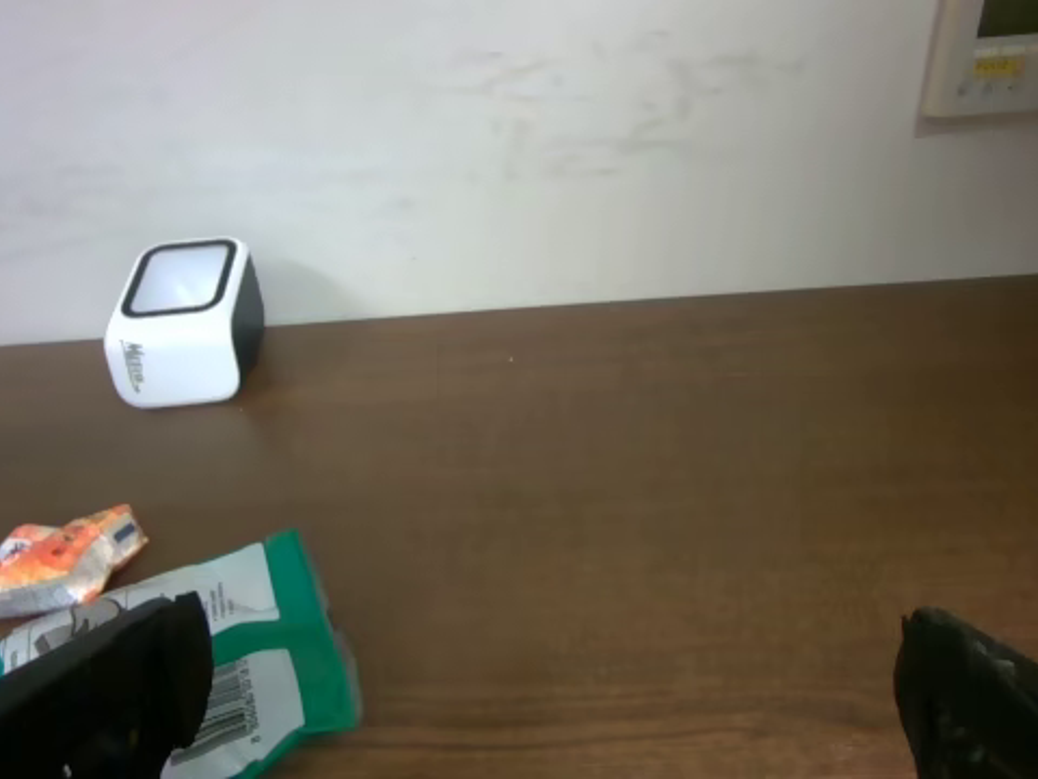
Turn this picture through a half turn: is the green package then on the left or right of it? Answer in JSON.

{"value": "right"}

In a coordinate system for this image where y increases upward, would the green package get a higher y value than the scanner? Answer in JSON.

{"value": "no"}

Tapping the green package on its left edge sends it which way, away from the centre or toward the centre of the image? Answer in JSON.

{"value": "toward the centre"}

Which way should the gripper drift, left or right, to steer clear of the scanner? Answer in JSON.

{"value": "right"}

